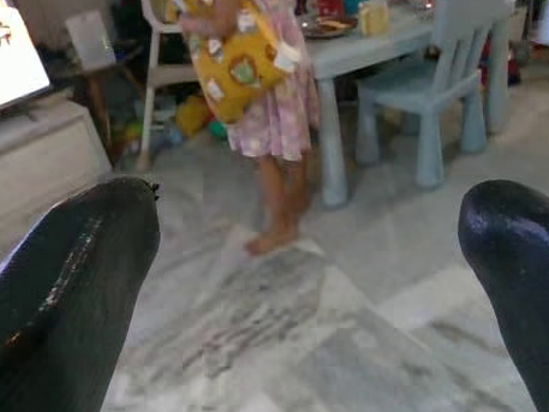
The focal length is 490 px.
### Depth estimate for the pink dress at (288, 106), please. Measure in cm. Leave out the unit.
116.4

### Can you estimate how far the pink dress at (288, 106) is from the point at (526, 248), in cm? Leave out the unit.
111.1

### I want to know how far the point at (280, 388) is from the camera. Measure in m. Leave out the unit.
1.012

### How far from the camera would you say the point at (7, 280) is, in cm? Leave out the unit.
6.5

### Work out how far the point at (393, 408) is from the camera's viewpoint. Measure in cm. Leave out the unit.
94.1

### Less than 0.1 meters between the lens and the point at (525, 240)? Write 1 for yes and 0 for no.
1

